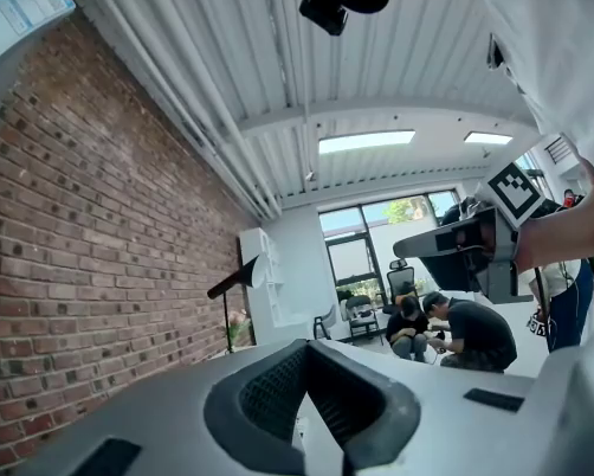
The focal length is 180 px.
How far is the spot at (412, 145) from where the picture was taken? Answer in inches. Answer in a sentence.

The spot at (412, 145) sits 99.4 inches from the camera.

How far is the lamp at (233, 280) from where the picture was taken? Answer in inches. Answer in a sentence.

The lamp at (233, 280) sits 27.2 inches from the camera.

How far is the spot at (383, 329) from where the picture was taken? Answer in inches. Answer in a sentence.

The spot at (383, 329) sits 104.8 inches from the camera.

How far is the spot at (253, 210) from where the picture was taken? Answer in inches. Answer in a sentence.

The spot at (253, 210) sits 125.4 inches from the camera.

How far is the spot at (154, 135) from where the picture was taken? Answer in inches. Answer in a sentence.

The spot at (154, 135) sits 38.7 inches from the camera.

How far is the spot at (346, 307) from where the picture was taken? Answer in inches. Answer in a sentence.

The spot at (346, 307) sits 113.5 inches from the camera.

